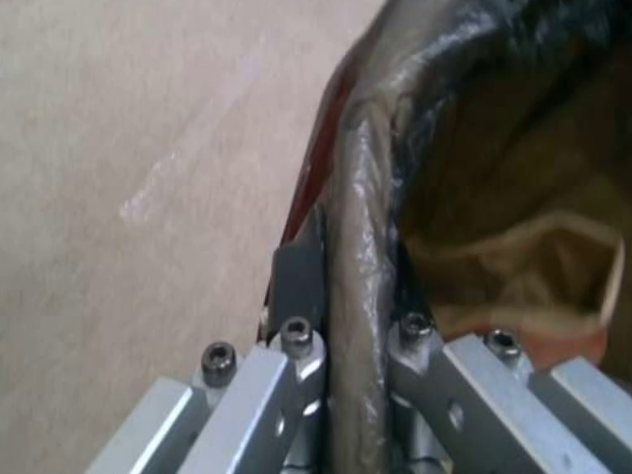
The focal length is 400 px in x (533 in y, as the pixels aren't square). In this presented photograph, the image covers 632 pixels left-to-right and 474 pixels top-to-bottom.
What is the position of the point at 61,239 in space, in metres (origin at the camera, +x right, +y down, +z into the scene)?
(-0.362, 0.003, 0.549)

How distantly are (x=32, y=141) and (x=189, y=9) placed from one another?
0.459 metres

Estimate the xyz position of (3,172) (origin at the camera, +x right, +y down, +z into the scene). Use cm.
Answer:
(-48.8, -7.5, 59.4)

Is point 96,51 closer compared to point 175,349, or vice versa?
point 175,349

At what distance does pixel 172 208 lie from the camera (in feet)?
2.011

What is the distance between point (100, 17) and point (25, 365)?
65.4cm

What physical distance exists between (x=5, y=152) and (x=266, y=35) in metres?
0.565

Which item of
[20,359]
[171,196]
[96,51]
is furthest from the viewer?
[96,51]

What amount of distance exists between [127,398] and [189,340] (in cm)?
8.6

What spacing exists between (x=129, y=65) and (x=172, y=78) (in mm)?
94

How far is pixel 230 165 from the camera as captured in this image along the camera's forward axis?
0.683 m

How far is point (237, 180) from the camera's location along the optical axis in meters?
0.669

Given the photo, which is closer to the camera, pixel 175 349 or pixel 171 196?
pixel 175 349

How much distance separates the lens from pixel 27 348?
46.2 centimetres

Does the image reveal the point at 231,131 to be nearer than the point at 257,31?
Yes

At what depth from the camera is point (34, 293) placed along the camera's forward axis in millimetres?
501

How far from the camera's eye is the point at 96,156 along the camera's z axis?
0.643 m

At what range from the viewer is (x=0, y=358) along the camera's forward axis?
17.75 inches

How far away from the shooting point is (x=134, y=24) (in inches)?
34.25

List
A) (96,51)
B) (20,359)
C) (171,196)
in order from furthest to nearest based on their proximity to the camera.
(96,51) → (171,196) → (20,359)

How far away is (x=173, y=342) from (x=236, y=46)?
57.6cm

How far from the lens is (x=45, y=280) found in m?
0.513

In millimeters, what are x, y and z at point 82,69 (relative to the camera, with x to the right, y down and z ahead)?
(-464, -249, 759)
